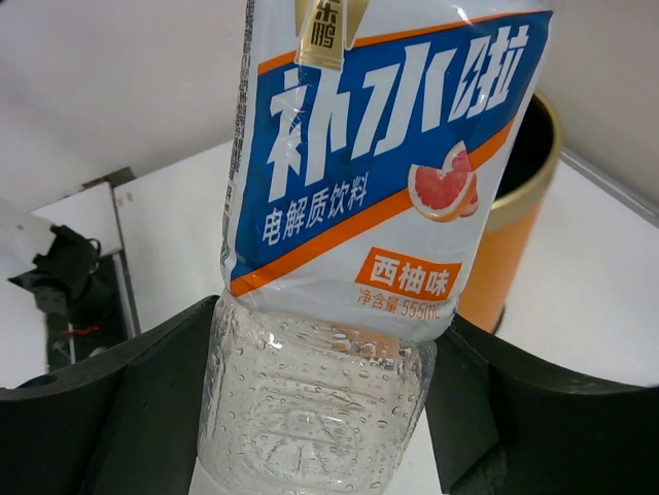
Operator: What's the distance from my viewpoint to the point at (367, 18)? A rough figure will do.
Robot: 8 cm
Operator: What's the camera depth reading for the point at (382, 287)? A rough figure will do.
Robot: 9 cm
Operator: Does the gap between the lens and the point at (95, 370) exceed 5 cm? Reply YES or NO.
Robot: YES
Operator: the depth at the point at (74, 216)? A rough figure will do.
Robot: 73 cm
Operator: What distance separates the point at (222, 203) from the camera? A rough figure will do.
Robot: 70 cm
